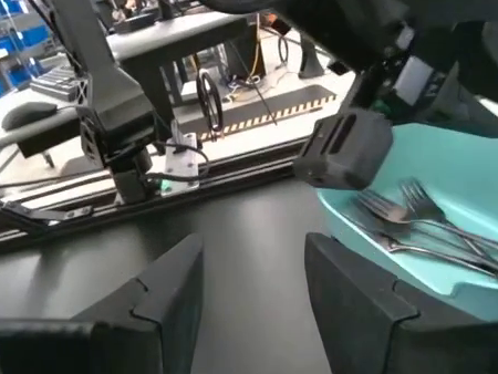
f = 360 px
find the forward offset of the teal bin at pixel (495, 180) from the fingertips along the gripper's pointing direction
[centimeters] 19.3
In which lateral direction, left or right, does the teal bin sit relative to the gripper? right
